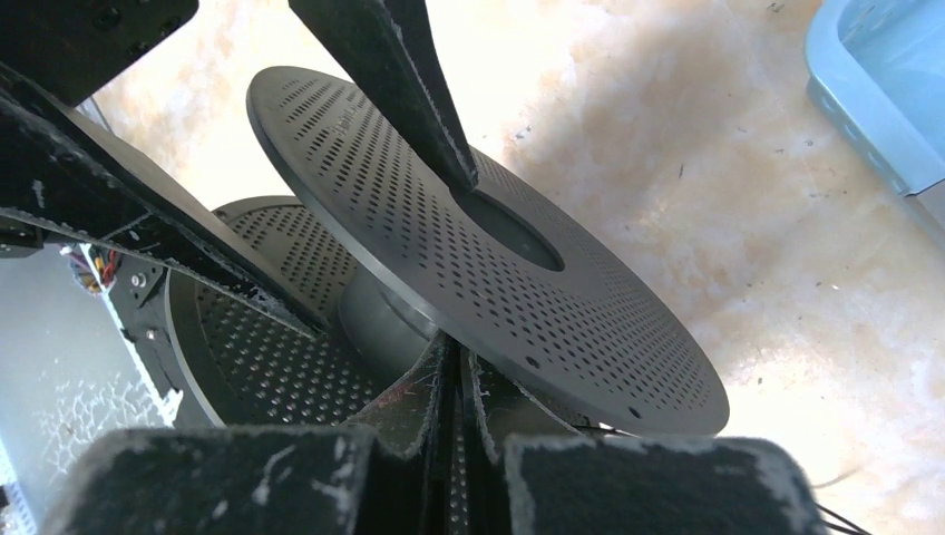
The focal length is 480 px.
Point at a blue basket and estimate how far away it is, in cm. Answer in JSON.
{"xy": [874, 47], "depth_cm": 20.6}
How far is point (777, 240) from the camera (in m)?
0.233
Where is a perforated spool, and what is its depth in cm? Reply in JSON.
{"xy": [572, 328], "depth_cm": 12.8}
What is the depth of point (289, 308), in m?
0.115
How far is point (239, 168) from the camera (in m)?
0.401
